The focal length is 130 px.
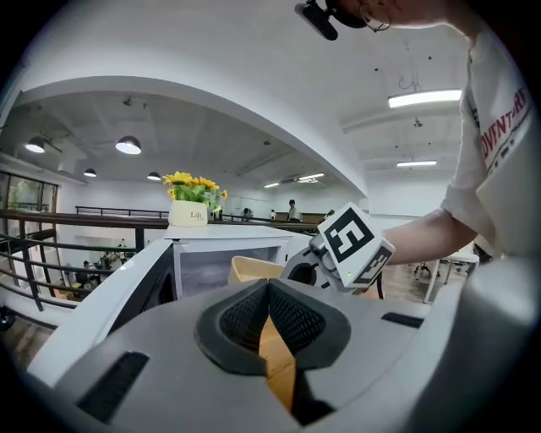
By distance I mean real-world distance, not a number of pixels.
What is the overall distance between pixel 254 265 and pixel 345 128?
11.992 ft

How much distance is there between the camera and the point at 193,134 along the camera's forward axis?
2620 mm

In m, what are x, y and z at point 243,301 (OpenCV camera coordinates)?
(-0.017, 0.055, 0.074)

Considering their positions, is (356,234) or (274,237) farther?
(274,237)

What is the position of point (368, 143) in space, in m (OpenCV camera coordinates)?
(2.733, -2.053, 2.727)

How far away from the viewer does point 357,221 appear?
0.130 m

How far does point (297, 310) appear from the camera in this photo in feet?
0.228

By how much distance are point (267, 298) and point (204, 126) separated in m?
3.500

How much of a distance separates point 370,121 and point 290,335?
3.731 meters

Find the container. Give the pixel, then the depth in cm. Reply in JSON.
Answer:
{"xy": [252, 270], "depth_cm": 25.6}

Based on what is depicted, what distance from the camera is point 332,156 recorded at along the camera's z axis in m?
2.159

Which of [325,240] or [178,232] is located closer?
[325,240]

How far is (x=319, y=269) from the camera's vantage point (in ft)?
0.573

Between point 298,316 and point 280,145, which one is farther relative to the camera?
point 280,145

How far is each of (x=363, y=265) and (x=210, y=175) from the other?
5.194m

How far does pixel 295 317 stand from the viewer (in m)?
0.070

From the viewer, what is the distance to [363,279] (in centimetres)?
11.7

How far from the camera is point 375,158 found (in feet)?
10.848
